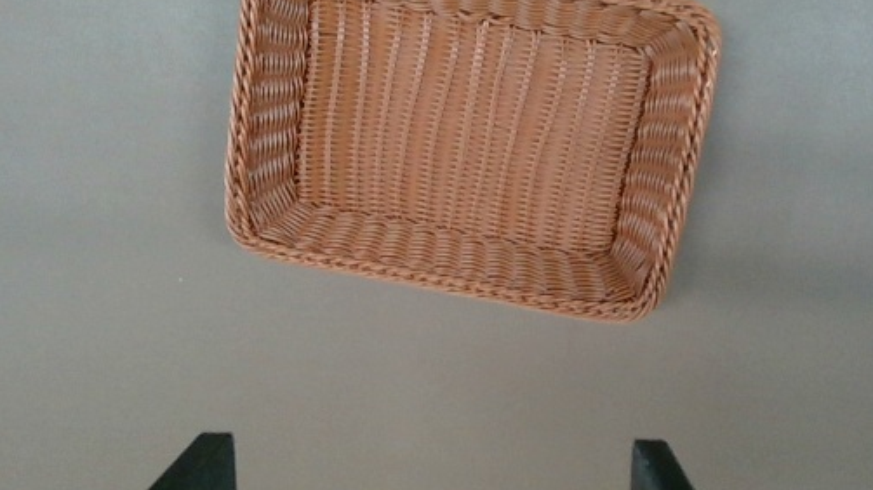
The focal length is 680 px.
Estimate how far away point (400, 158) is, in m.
0.560
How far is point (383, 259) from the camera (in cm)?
53.0
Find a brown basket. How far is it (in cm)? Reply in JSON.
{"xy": [465, 125], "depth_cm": 55.2}
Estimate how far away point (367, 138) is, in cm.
55.7
